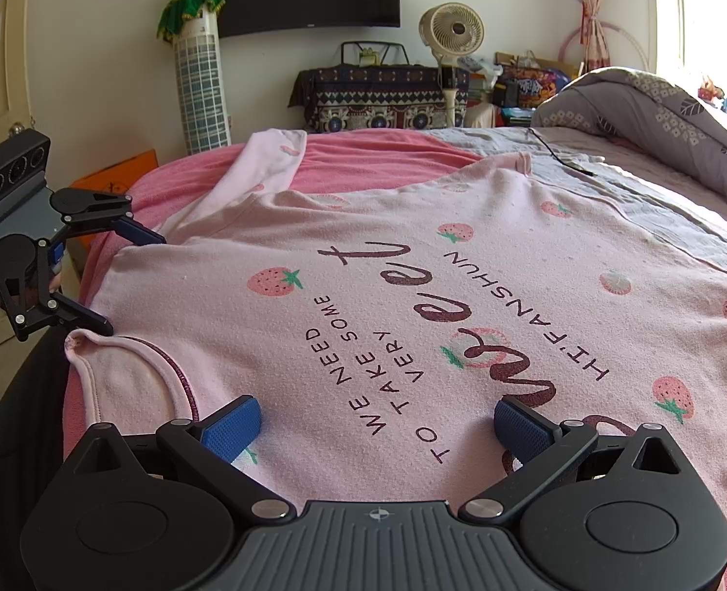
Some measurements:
Judge whether the point at (539, 27) lies more than 100cm away from the camera. Return a boolean.
True
How far does the point at (74, 283) lie from the point of view of this shot? I need it in centimeters.
122
Report the depth value at the point at (416, 32). I need it in centimeters.
149
